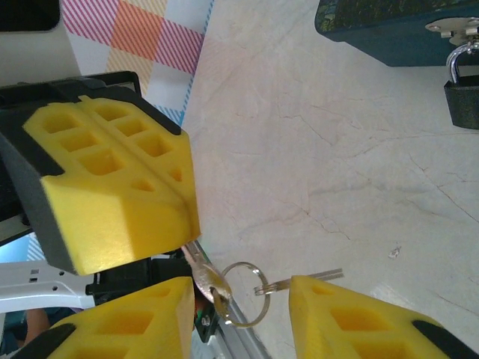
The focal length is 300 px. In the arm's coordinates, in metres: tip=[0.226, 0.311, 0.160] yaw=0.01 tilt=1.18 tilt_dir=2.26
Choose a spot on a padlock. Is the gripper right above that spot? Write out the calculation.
Padlock: pixel (461, 90)
Where the gripper would land: (457, 285)
Offset right in the image: about 0.038 m
Offset up in the image: about 0.099 m
Image right, in the arm's axes = (cos(yaw), sin(yaw)) = (cos(0.01), sin(0.01)) = (1.000, 0.010)
Image up, in the arm's axes = (-sin(yaw), cos(yaw)) = (-0.010, 1.000)
Move = offset right * image right + offset up * image up = 0.038 * (1.000, 0.010) + 0.099 * (-0.010, 1.000) = (0.037, 0.099) m
Target = tip + move = (0.226, 0.311) + (0.037, 0.099) = (0.263, 0.410) m
Length of the move = sqrt(0.037^2 + 0.099^2) = 0.106 m
Lined up (within 0.02 m)? 0.106 >= 0.02, so no
